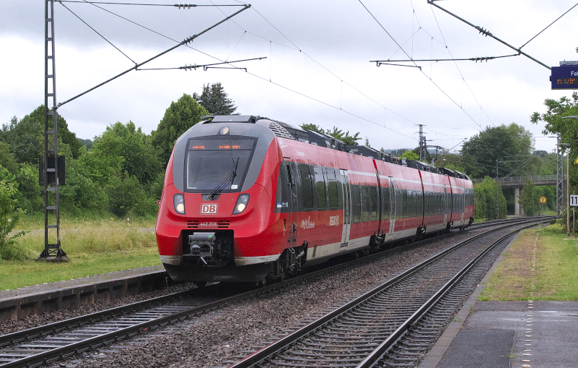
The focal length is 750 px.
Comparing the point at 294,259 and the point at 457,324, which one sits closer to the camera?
the point at 457,324

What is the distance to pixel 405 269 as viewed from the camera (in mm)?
21886

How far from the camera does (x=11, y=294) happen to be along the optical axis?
1375 centimetres

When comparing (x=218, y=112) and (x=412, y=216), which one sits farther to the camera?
(x=218, y=112)

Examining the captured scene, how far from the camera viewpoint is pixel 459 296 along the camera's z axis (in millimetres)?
15494

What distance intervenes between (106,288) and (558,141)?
48088mm

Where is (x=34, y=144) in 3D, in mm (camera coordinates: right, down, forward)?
(-23894, -3665, 70811)

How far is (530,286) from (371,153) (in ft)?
37.2

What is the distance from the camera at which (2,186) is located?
68.9ft

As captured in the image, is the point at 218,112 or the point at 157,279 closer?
the point at 157,279

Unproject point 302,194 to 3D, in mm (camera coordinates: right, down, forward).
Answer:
(304, 225, 16753)

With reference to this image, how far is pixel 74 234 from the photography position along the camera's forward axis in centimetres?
2543

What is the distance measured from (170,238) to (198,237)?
0.61 metres

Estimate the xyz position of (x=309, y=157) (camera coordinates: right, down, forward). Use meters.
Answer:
(0.50, -0.63, 17.84)

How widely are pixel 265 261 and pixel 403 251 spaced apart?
1627 centimetres

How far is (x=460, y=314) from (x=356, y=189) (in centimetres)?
1039

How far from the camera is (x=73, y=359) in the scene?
9335mm

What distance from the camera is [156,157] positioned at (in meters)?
72.9

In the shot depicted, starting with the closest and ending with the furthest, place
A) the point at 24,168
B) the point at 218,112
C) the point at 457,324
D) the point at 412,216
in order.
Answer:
the point at 457,324
the point at 412,216
the point at 24,168
the point at 218,112

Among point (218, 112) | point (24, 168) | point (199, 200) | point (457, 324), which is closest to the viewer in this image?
point (457, 324)

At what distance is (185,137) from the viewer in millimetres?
15622

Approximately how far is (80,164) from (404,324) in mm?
50233

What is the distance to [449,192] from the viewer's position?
145 ft
